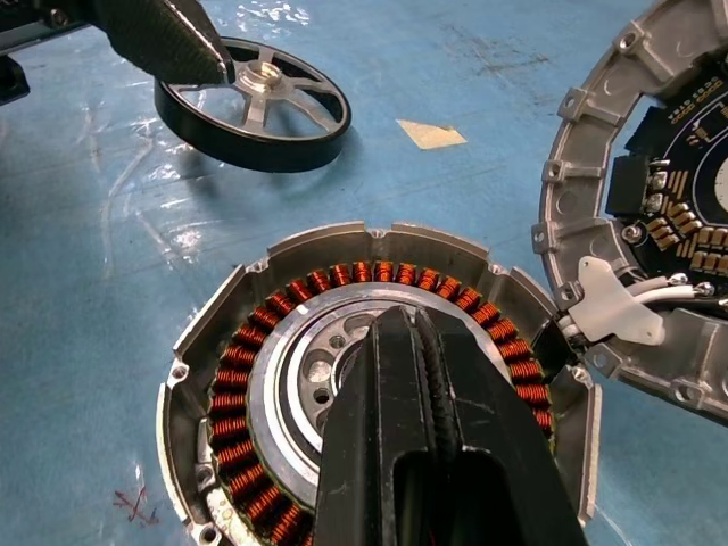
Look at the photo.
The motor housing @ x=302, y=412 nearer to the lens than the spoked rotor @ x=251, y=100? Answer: yes
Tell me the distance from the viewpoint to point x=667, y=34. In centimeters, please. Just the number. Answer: 9.2
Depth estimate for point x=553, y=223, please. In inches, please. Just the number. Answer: 4.4
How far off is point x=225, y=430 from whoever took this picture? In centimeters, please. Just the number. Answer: 9.7
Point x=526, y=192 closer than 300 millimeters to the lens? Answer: yes
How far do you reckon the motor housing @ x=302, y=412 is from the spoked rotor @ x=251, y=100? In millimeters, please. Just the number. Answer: 136
